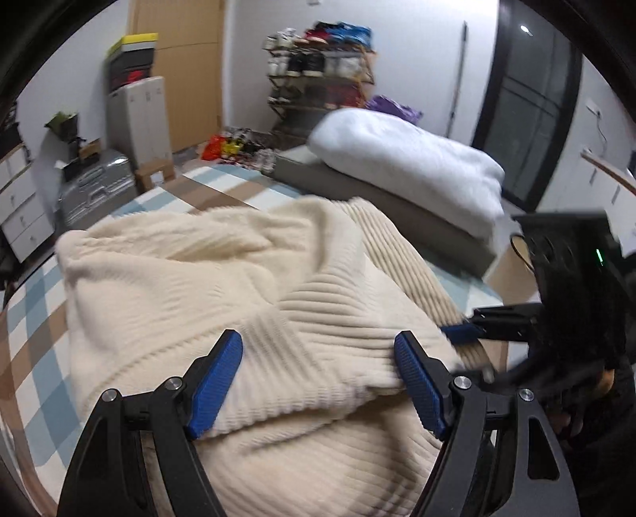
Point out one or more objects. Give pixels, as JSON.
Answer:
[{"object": "cream sweater", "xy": [239, 286]}, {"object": "checked bed cover", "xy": [36, 342]}]

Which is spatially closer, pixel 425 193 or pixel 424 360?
pixel 424 360

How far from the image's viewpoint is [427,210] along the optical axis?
0.924 feet

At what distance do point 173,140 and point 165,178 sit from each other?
0.658 meters

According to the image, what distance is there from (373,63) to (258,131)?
99.8cm

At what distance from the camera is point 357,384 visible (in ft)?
0.324

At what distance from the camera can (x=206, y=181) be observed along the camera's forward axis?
37.3cm

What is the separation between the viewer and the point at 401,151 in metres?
0.262

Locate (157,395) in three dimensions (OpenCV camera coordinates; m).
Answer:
(-0.054, 0.041, 0.061)

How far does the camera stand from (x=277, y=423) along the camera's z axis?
0.096m

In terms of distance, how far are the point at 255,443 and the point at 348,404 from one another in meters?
0.047

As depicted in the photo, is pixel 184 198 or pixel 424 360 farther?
pixel 184 198

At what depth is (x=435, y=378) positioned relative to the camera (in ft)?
0.241

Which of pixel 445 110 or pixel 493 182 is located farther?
pixel 445 110

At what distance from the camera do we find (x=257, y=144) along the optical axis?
1.328 metres

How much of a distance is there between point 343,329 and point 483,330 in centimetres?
10.6

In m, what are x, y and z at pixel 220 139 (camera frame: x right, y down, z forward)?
(-0.675, -0.889, 1.397)

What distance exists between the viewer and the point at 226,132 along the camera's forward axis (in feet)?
5.217
